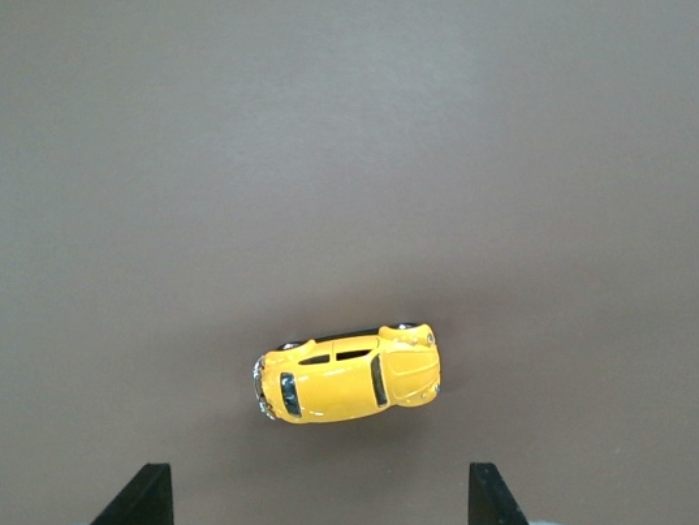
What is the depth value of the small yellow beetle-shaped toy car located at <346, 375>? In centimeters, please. Roughly 27.2 cm from the viewpoint.
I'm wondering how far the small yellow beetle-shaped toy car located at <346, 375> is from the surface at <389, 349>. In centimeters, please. About 2.8 cm apart.
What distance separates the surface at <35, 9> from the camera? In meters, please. Roughly 0.285 m from the viewpoint.
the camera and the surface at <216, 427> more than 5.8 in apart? yes
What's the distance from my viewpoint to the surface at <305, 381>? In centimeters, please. It's about 27.4 cm away.
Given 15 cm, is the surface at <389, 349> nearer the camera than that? no
